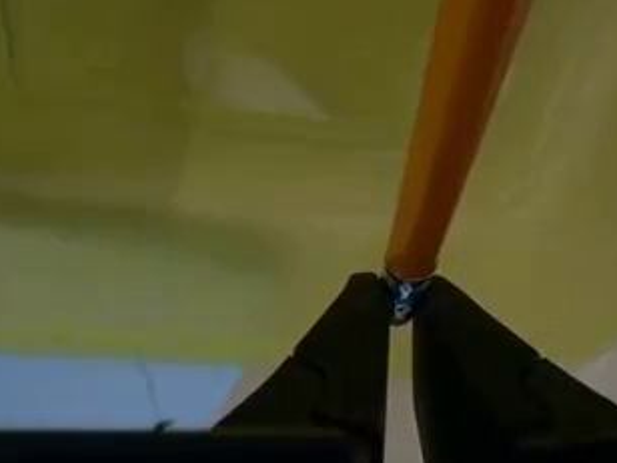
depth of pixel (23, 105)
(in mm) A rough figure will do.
It's about 120 millimeters away.
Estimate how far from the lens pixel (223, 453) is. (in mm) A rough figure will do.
35 millimeters or so.
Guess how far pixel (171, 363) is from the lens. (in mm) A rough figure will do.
That's 166 millimeters.
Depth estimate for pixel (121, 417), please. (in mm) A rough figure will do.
It's about 180 millimeters away.
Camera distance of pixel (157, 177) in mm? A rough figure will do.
The camera is 130 millimeters from pixel (157, 177).
